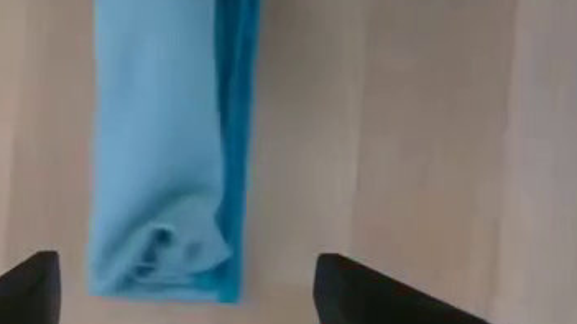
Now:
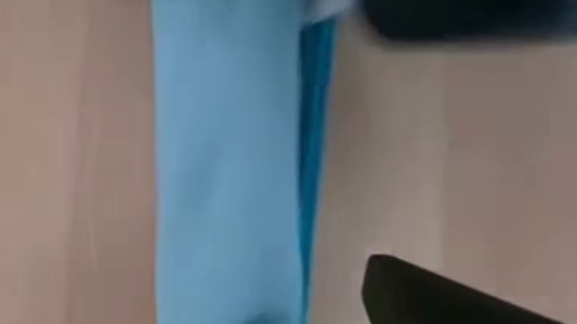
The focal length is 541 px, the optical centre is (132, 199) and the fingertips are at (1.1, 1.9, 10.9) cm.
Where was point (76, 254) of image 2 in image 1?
[20, 152]
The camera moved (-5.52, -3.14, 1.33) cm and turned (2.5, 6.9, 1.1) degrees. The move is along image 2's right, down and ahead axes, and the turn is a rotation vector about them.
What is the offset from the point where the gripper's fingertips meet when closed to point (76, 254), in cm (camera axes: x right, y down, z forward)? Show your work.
Same point in image 1: (20, 152)
Lens distortion: small
Corrected for the turn = (20, 152) rotated by (-2.5, -6.9, -1.1) degrees = (-50, 177)
Disparity in x = -50 - 76 = -126 px
Pixels from centre = -50 - 132 = -182 px
Depth = (focal length × move right - pixels from centre × move ahead) / disparity = (541 × (-5.52) - (-182) × 1.33) / (-126) = (-2986.32 - (-242.06)) / (-126) = -2744.26 / (-126) = 21.8 cm
Right of the camera = (x - centre x) × depth / focal length = (76 - 132) × 21.8 / 541 = -2.3 cm
Down from the camera = (y - centre y) × depth / focal length = (254 - 199) × 21.8 / 541 = 2.2 cm
From the fingertips = (right, down, depth) - fingertips = (-2.3, 2.2, 21.8) - (1.1, 1.9, 10.9) = (-3.4, 0.3, 10.9) cm
Between the fingers? no
